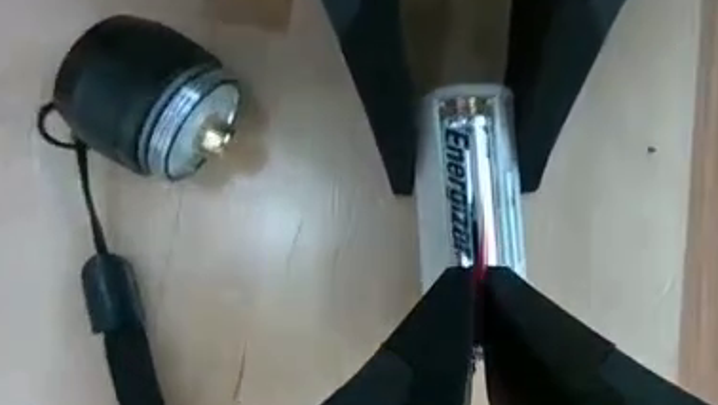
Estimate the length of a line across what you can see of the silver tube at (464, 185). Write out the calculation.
Physical size ≈ 2.1 cm
Opposite edges: (416, 190), (517, 181)
Apparent size = sqrt((517 - 416)^2 + (190 - 181)^2) = 101 px
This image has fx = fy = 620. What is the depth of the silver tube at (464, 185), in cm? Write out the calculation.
Distance from the camera = focal length * physical size / apparent size = 620 * 2.1 / 101 = 12.9 cm
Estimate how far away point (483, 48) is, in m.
0.14
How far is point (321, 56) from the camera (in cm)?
13.9
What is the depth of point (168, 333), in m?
0.13
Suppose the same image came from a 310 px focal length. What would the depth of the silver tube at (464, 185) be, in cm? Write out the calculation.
Distance from the camera = focal length * physical size / apparent size = 310 * 2.1 / 101 = 6.4 cm
